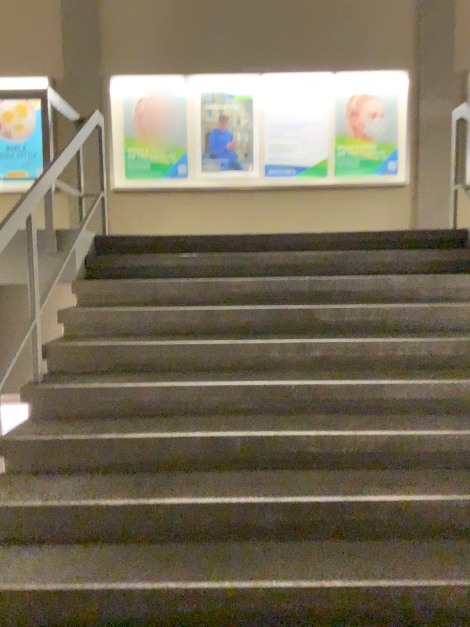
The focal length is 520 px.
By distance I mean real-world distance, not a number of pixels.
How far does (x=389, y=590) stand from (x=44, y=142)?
10.1 feet

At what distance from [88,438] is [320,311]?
4.89 ft

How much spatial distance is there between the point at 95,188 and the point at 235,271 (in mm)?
1198

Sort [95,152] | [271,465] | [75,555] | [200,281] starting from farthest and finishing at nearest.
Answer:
1. [95,152]
2. [200,281]
3. [271,465]
4. [75,555]

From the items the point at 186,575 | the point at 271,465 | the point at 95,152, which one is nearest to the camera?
the point at 186,575

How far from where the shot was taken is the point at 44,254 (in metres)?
3.26

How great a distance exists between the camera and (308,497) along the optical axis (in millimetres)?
2061

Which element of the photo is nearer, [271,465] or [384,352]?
[271,465]

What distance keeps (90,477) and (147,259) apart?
5.99ft

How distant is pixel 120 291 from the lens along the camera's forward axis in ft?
11.3

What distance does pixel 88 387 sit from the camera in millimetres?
2521

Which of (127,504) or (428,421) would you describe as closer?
(127,504)

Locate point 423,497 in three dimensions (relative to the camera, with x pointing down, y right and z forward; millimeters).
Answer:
(742, 738, 2018)

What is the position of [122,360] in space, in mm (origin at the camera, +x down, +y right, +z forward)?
(279, -583, 2705)

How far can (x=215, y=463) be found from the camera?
2.25m

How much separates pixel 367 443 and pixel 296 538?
54cm

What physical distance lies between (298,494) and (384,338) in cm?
104

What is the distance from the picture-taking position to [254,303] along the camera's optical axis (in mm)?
3281

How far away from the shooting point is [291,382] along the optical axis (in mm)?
2486

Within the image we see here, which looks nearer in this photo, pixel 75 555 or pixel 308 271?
pixel 75 555

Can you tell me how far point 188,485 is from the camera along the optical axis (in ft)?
7.05

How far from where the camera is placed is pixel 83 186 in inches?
142

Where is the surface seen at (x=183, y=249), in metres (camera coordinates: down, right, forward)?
(-0.41, -0.36, 3.73)
